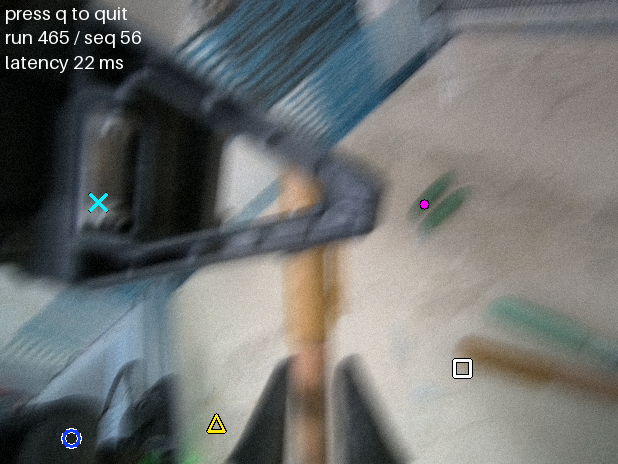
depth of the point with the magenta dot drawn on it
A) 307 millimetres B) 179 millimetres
A)
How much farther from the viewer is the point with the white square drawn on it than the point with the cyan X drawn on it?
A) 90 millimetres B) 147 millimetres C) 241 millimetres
B)
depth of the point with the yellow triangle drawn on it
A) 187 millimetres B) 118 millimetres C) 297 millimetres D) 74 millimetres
C)
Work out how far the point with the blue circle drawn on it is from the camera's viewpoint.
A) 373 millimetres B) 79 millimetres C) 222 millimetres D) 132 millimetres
C)
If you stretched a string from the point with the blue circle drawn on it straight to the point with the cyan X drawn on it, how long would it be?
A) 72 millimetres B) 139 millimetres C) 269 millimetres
C)
